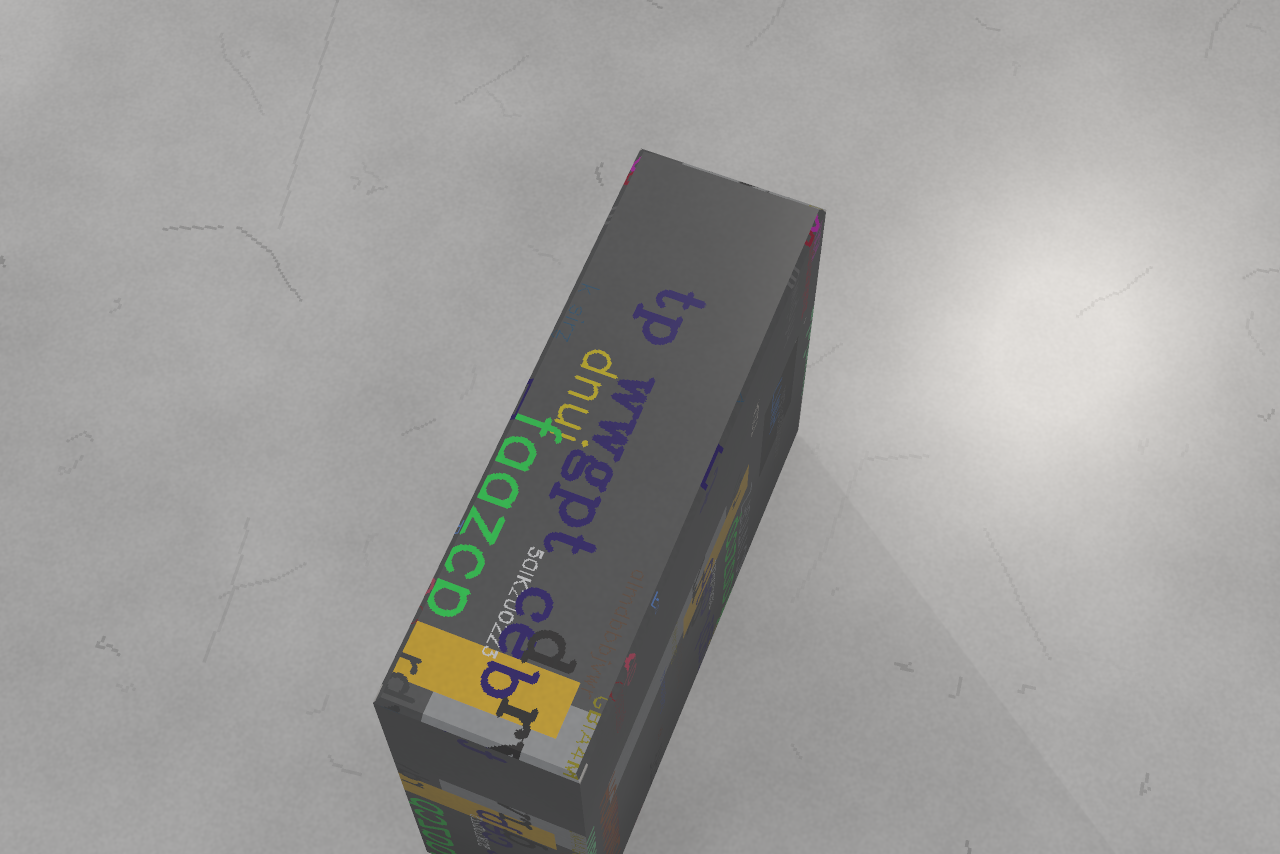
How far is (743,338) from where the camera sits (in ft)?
0.931

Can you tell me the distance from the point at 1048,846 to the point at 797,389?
0.080 metres

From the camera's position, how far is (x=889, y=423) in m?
0.355

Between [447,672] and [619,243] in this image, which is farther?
[619,243]

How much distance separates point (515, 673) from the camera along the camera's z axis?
0.263 metres

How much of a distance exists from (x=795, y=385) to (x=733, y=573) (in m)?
0.032

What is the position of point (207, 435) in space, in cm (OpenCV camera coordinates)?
(-7.2, 0.1, 35.6)

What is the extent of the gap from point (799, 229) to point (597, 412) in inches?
1.55

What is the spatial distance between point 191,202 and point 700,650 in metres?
0.126

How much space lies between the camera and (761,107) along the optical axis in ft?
1.262

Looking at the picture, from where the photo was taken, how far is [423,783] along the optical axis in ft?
0.941

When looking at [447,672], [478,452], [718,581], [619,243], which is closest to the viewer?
[447,672]

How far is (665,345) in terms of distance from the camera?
28.3 cm

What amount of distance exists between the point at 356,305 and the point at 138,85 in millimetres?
63

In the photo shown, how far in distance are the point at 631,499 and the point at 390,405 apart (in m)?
0.095

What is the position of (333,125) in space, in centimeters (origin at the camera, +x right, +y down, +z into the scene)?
(-5.5, -5.4, 38.4)

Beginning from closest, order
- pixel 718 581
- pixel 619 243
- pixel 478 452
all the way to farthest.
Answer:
pixel 619 243 < pixel 718 581 < pixel 478 452

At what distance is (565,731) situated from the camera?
259 millimetres

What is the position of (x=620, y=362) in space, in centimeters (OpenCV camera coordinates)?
(-0.3, -0.9, 28.2)

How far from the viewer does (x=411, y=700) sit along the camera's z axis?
261 mm

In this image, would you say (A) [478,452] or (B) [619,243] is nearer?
(B) [619,243]

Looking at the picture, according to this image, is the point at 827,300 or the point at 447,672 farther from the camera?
the point at 827,300

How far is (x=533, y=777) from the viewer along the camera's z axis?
263mm
